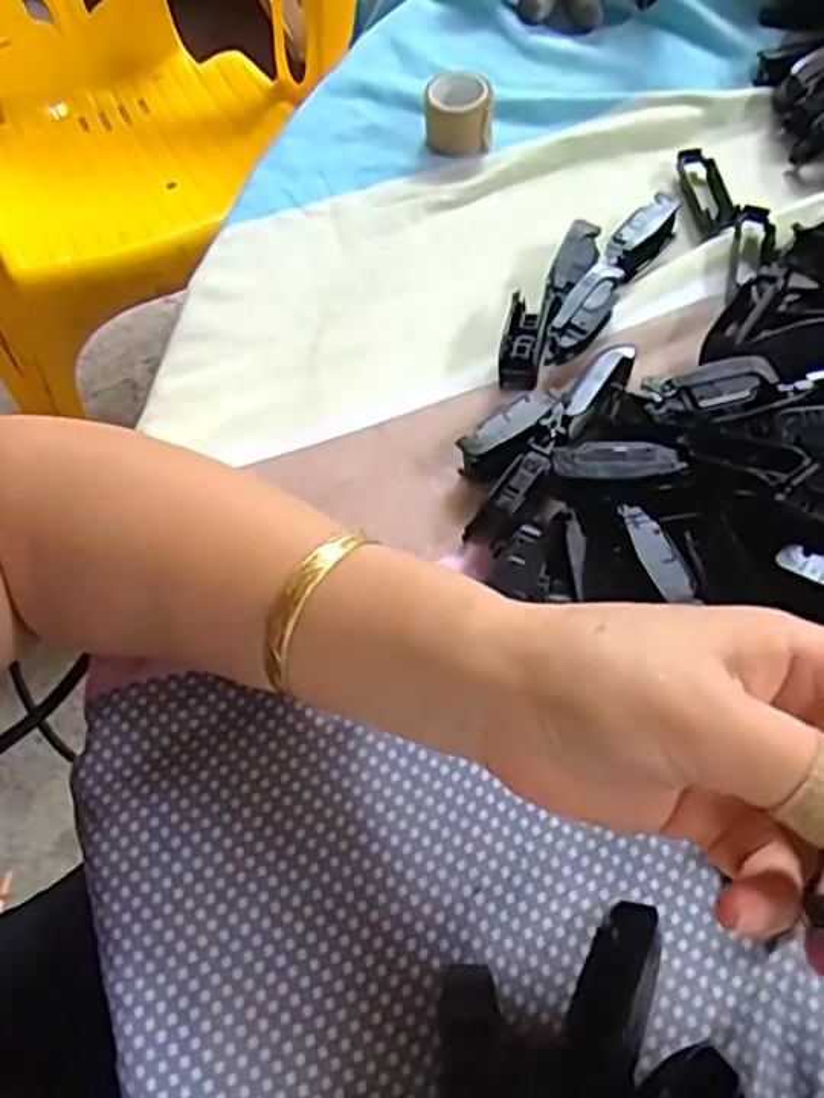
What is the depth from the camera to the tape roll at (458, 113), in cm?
44.1
